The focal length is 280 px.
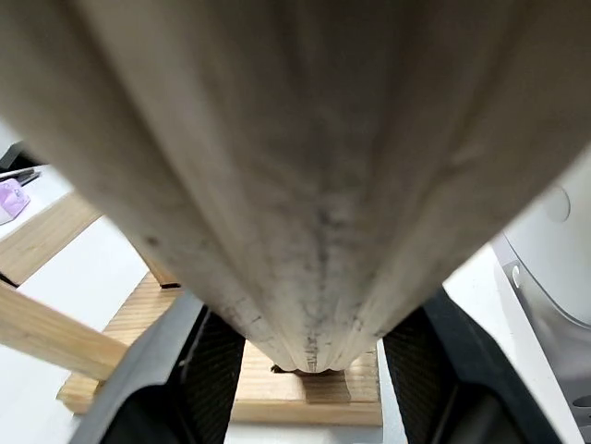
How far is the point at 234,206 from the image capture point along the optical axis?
0.040m

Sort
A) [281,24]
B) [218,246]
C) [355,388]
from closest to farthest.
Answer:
[281,24], [218,246], [355,388]

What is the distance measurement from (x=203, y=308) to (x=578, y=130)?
72mm

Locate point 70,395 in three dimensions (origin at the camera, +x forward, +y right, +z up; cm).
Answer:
(20.0, -16.8, -11.2)

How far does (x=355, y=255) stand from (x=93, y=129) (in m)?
0.040

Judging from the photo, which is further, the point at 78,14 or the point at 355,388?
the point at 355,388

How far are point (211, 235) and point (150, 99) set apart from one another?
0.021m

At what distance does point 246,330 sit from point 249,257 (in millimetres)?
33

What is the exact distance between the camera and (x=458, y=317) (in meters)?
0.062

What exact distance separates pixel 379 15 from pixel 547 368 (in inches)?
9.25

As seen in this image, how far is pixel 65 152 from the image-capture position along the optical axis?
35 mm

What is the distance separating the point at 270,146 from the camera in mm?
34

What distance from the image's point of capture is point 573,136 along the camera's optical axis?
0.034m

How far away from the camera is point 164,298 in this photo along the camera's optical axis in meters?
0.224

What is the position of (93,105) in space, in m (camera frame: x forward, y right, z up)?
(0.032, -0.024, 0.015)

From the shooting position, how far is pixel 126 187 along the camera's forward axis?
0.039 m

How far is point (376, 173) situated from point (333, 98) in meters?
0.011

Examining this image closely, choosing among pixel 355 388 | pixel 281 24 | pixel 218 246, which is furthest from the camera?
pixel 355 388

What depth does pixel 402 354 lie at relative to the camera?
72mm

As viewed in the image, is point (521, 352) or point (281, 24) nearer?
point (281, 24)

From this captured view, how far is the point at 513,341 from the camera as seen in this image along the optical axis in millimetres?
194

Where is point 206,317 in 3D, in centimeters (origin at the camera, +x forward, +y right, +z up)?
(6.4, -2.2, -1.8)

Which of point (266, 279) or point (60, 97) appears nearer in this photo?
point (60, 97)
